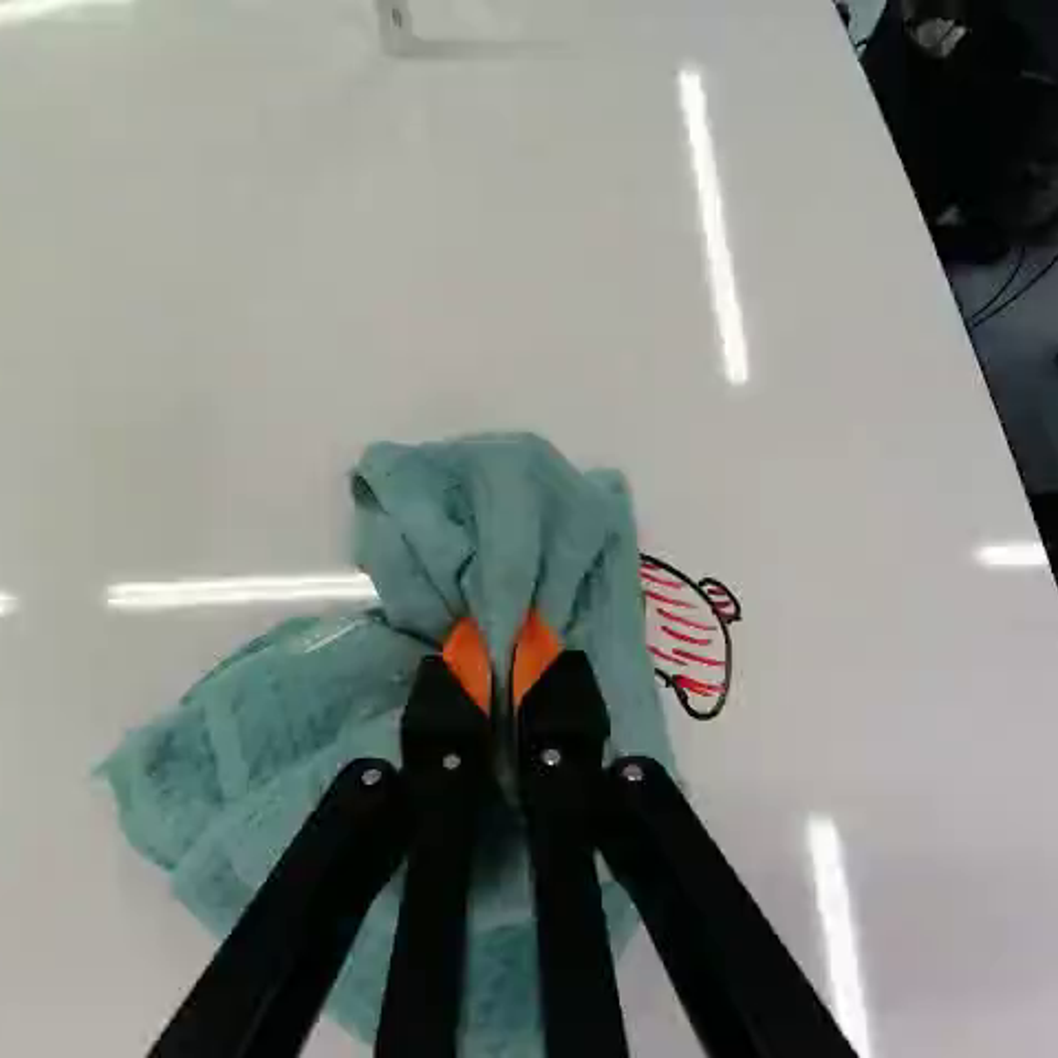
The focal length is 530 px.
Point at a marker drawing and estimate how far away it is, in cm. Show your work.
Location: (688, 635)
Edges: (689, 580), (689, 717)
Size in the image = 717 - 580 = 137 px
True size ≈ 5.4 cm
Depth = focal length * true size / size in the image = 530 * 5.4 / 137 = 20.9 cm
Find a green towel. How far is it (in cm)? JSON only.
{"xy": [483, 527], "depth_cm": 19.3}
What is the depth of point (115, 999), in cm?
17.8
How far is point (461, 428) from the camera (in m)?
0.234
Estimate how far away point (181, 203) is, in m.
0.268
